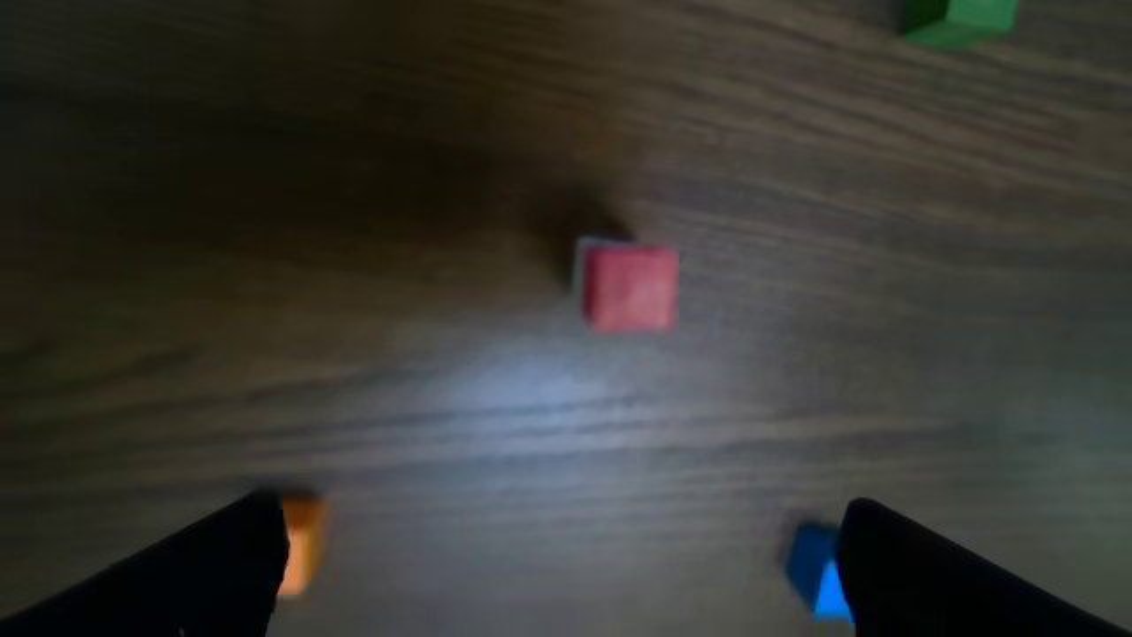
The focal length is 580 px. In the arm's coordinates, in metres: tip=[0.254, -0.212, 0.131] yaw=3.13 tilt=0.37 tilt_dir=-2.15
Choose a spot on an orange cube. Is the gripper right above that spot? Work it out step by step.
Orange cube: pixel (303, 542)
Spot straight below the gripper: (506, 355)
Error right in the image ≈ -0.079 m
Error up in the image ≈ -0.067 m
Image right, in the arm's axes = (cos(yaw), sin(yaw)) = (cos(3.13), sin(3.13)) = (-1.000, 0.012)
Image up, in the arm's axes = (-sin(yaw), cos(yaw)) = (-0.012, -1.000)
Move = error right × image right + error up × image up = -0.079 × (-1.000, 0.012) + (-0.067) × (-0.012, -1.000) = (0.080, 0.066) m
New position = tip + move = (0.254, -0.212) + (0.080, 0.066) = (0.334, -0.146) m
Distance to move = √(0.080² + 0.066²) = 0.104 m
Lined up (within 0.02 m)? 0.104 ≥ 0.02, so no
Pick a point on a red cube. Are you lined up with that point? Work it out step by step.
Red cube: pixel (630, 289)
Spot straight below the gripper: (506, 355)
Error right in the image ≈ 0.035 m
Error up in the image ≈ 0.032 m
Image right, in the arm's axes = (cos(yaw), sin(yaw)) = (cos(3.13), sin(3.13)) = (-1.000, 0.012)
Image up, in the arm's axes = (-sin(yaw), cos(yaw)) = (-0.012, -1.000)
Move = error right × image right + error up × image up = 0.035 × (-1.000, 0.012) + 0.032 × (-0.012, -1.000) = (-0.035, -0.032) m
New position = tip + move = (0.254, -0.212) + (-0.035, -0.032) = (0.219, -0.244) m
Distance to move = √((-0.035)² + (-0.032)²) = 0.047 m
Lined up (within 0.02 m)? 0.047 ≥ 0.02, so no
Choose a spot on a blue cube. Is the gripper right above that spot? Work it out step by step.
Blue cube: pixel (814, 570)
Spot straight below the gripper: (506, 355)
Error right in the image ≈ 0.133 m
Error up in the image ≈ -0.096 m
Image right, in the arm's axes = (cos(yaw), sin(yaw)) = (cos(3.13), sin(3.13)) = (-1.000, 0.012)
Image up, in the arm's axes = (-sin(yaw), cos(yaw)) = (-0.012, -1.000)
Move = error right × image right + error up × image up = 0.133 × (-1.000, 0.012) + (-0.096) × (-0.012, -1.000) = (-0.132, 0.098) m
New position = tip + move = (0.254, -0.212) + (-0.132, 0.098) = (0.122, -0.114) m
Distance to move = √((-0.132)² + 0.098²) = 0.164 m
Lined up (within 0.02 m)? 0.164 ≥ 0.02, so no
